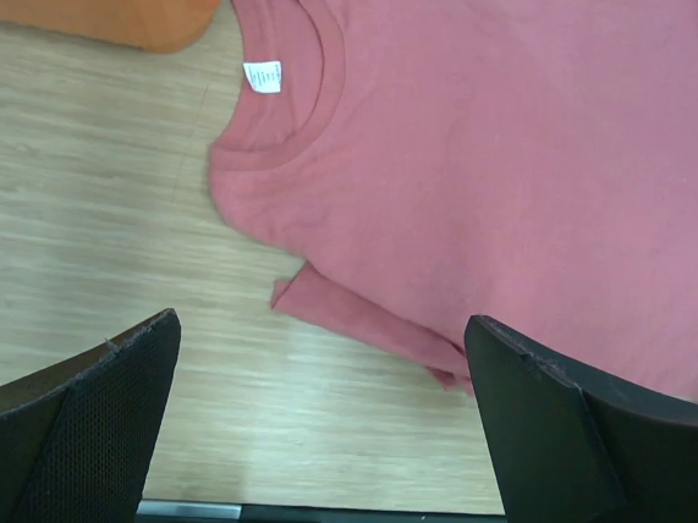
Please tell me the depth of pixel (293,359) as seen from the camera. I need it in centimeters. approximately 39.5 cm
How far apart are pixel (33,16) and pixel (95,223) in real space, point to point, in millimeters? approximately 152 mm
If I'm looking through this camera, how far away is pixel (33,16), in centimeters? approximately 33.5 cm
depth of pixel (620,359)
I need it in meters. approximately 0.469 m
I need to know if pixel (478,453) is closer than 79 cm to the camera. yes
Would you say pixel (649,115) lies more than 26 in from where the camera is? no
